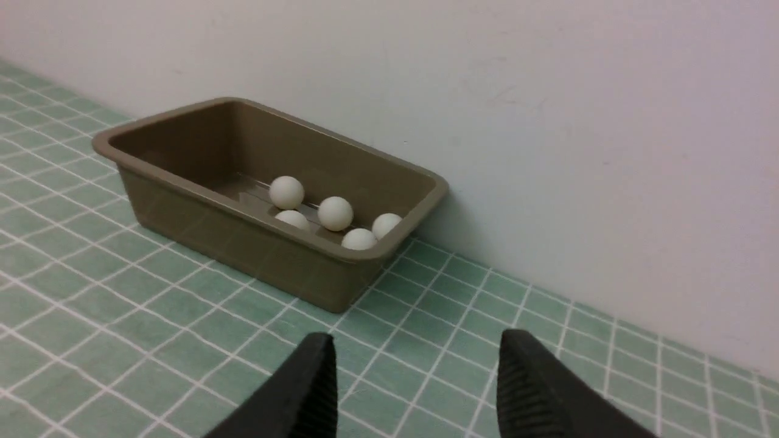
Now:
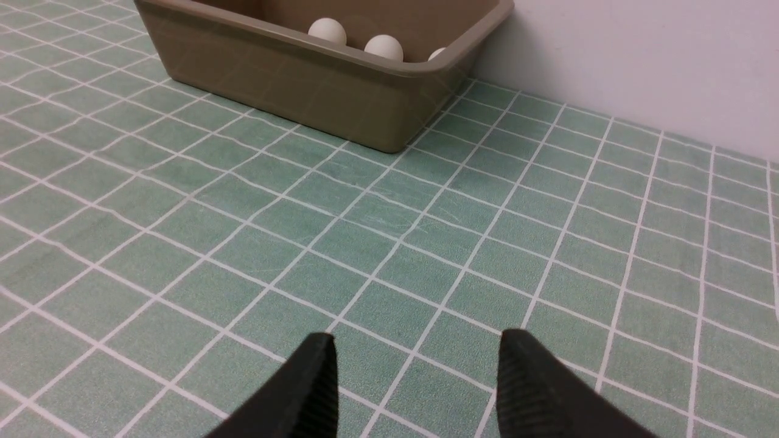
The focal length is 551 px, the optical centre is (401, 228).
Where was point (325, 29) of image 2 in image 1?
[285, 189]
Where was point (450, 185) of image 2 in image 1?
[385, 348]
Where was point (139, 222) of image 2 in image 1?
[100, 380]
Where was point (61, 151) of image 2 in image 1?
[32, 299]
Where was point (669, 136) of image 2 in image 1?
[578, 306]
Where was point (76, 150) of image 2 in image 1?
[46, 298]
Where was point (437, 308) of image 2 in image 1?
out of view
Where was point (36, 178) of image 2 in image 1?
[6, 328]
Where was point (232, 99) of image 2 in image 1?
[195, 249]
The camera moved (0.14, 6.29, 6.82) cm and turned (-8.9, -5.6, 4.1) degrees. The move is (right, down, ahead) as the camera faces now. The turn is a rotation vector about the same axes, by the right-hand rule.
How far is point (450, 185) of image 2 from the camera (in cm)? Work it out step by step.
In image 1: (385, 348)
Lens distortion: small
With the camera's turn undone = (385, 348) rotated by (8.9, 5.6, -4.1) degrees = (444, 260)
Shift in y = 260 − 185 = 75 px
Pixels from centre = 260 − 228 = 32 px
Depth = (focal length × move down − pixels from centre × move ahead) ÷ shift = (551 × 6.29 − 32 × 6.82) ÷ 75 = (3465.79 − 218.24) ÷ 75 = 3247.55 ÷ 75 = 43.3 cm
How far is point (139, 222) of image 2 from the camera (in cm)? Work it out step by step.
In image 1: (100, 380)
Lens distortion: small
With the camera's turn undone = (100, 380) rotated by (8.9, 5.6, -4.1) degrees = (182, 304)
Shift in y = 304 − 222 = 82 px
Pixels from centre = 304 − 228 = 76 px
Depth = (focal length × move down − pixels from centre × move ahead) ÷ shift = (551 × 6.29 − 76 × 6.82) ÷ 82 = (3465.79 − 518.32) ÷ 82 = 2947.47 ÷ 82 = 35.9 cm
